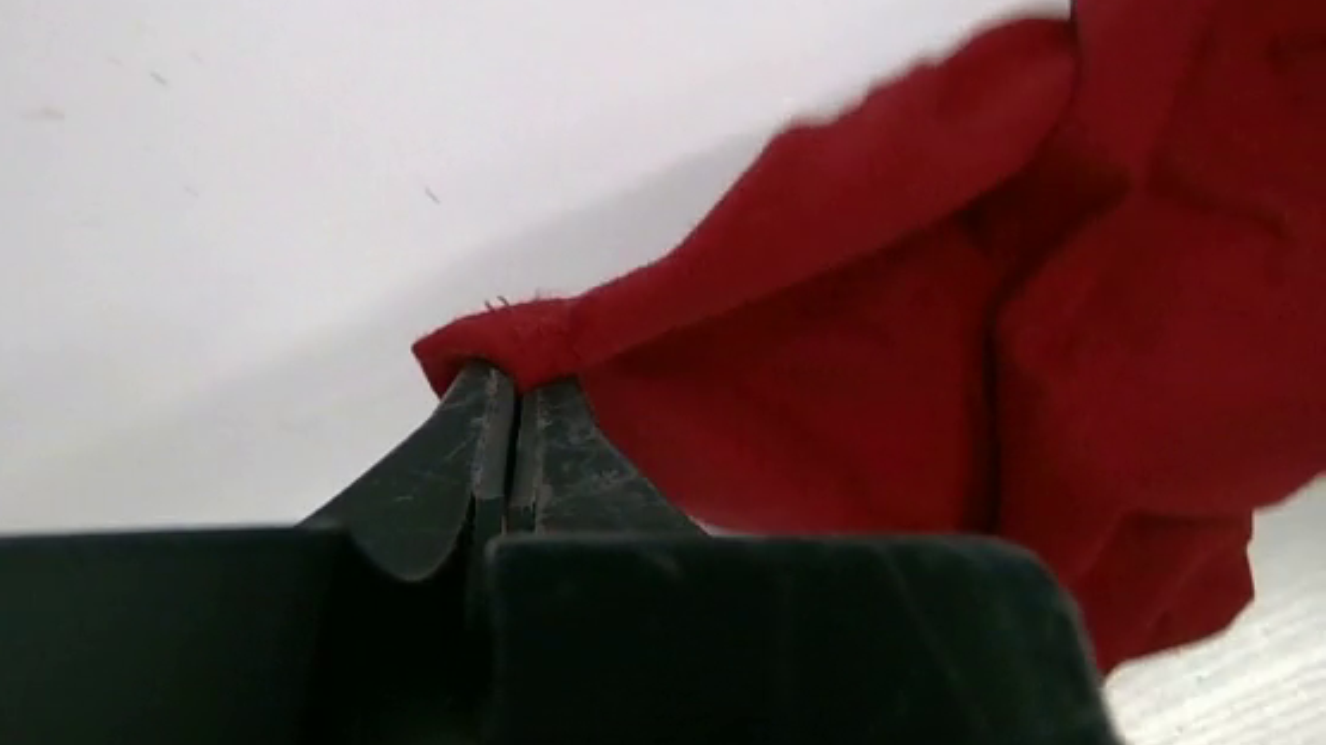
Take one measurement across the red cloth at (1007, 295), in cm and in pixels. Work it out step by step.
Real size: about 21.9 cm
Opposite edges: (880, 88), (1215, 631)
Size in the image = sqrt((1215 - 880)^2 + (631 - 88)^2) = 638 px
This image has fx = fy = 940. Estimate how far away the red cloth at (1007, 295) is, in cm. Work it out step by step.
Depth = focal length * real size / size in the image = 940 * 21.9 / 638 = 32.3 cm
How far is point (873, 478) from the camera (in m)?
0.319
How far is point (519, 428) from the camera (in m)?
0.109
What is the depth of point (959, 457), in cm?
32.3
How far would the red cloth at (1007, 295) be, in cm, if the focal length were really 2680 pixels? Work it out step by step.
Depth = focal length * real size / size in the image = 2680 * 21.9 / 638 = 92.0 cm
